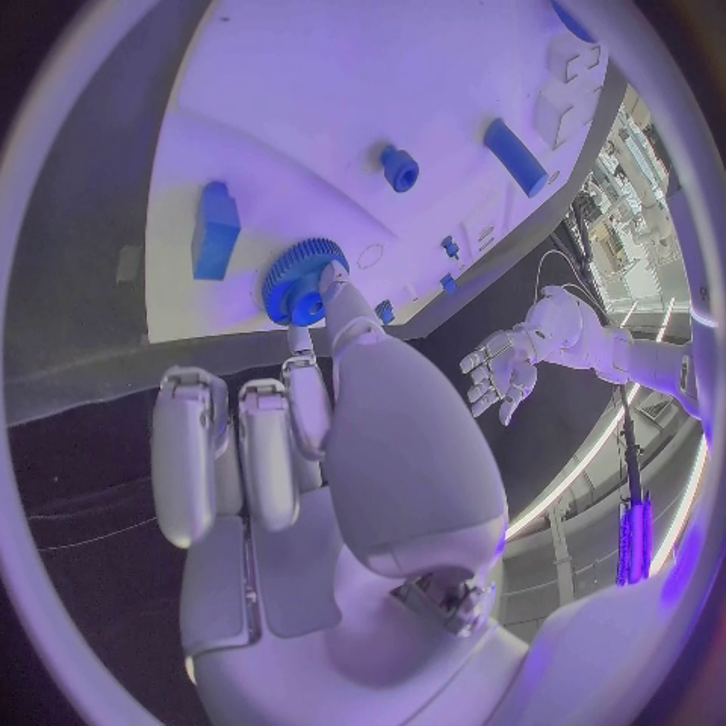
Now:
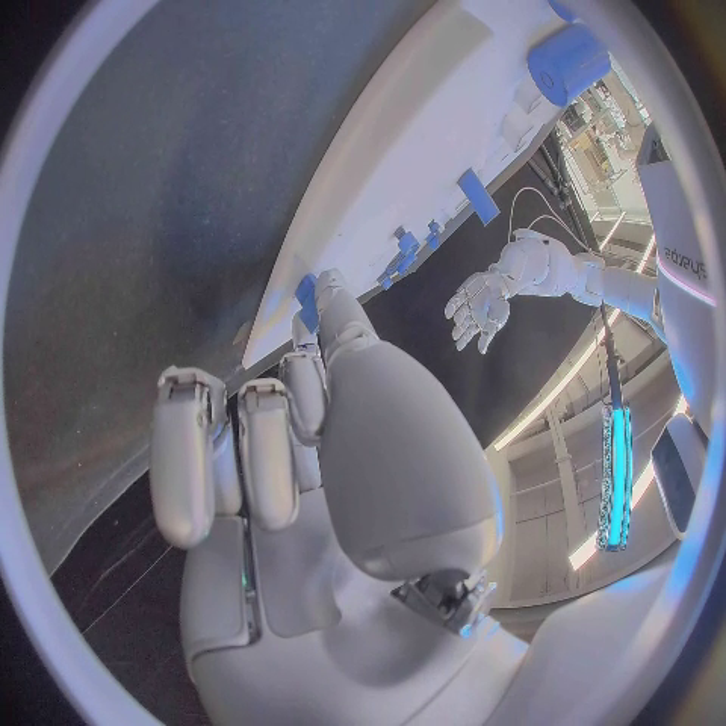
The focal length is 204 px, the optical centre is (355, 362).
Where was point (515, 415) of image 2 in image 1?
[516, 510]
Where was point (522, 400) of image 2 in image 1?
[526, 494]
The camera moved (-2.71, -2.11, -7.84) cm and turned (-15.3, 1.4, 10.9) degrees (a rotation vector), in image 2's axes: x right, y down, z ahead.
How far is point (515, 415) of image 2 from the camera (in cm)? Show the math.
In image 1: (516, 510)
Lens distortion: too large to triangulate
Estimated depth ≈ 118.3 cm
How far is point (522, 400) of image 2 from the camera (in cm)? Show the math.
In image 1: (526, 494)
Lens distortion: too large to triangulate
Estimated depth ≈ 114.3 cm
